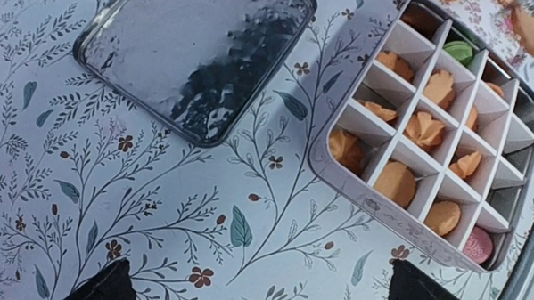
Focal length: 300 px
Is the gripper's horizontal pixel coordinate smaller or larger than the lid's, when x is measured from the left edge of the camera image?
larger
Measuring x from the photo's centre, increasing to the right, is the tray @ [511, 119]'s horizontal error positive or negative?
positive
